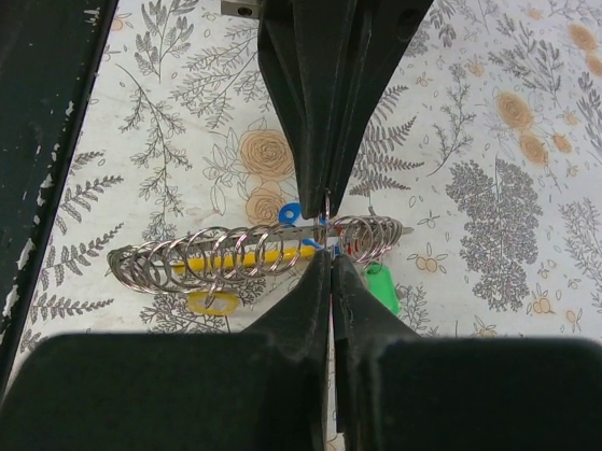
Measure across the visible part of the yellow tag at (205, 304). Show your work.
True size: about 2.6 cm
Endpoints: (187, 304), (237, 304)
Size in the image = 237 - 187 = 50 px
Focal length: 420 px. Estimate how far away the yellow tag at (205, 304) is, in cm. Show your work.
Distance from the camera = focal length * true size / size in the image = 420 * 2.6 / 50 = 21.8 cm
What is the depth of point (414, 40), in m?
0.38
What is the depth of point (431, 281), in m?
0.28
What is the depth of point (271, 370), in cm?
3.8
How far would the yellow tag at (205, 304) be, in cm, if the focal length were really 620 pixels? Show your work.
Distance from the camera = focal length * true size / size in the image = 620 * 2.6 / 50 = 32.2 cm
